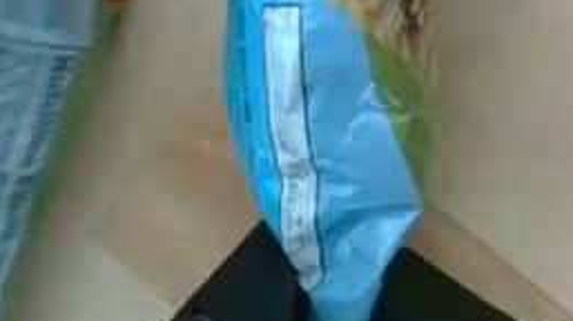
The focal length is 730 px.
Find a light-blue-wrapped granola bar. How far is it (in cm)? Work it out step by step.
Pixel: (346, 47)
Edge pixels: (230, 113), (420, 113)
Size in the image = 420 - 230 = 190 px
Actual size ≈ 2.1 cm
Distance from the camera = focal length · actual size / size in the image = 730 · 2.1 / 190 = 8.1 cm
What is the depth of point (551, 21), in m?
0.106
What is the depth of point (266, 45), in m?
0.078
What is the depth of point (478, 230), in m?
0.114
